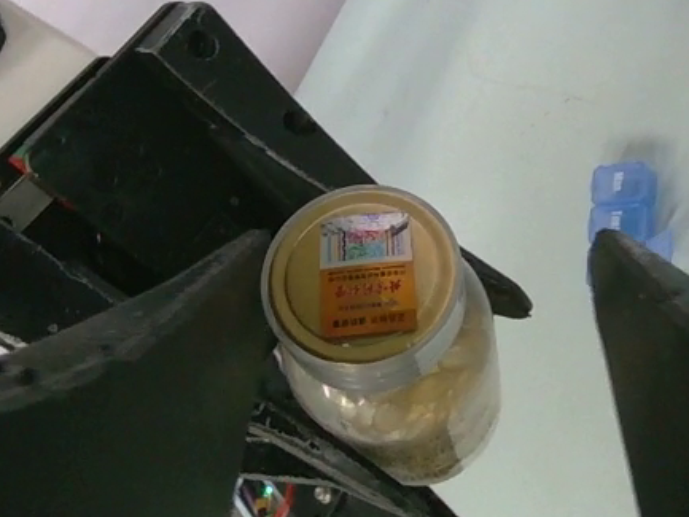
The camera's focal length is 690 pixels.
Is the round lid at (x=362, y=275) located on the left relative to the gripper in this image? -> yes
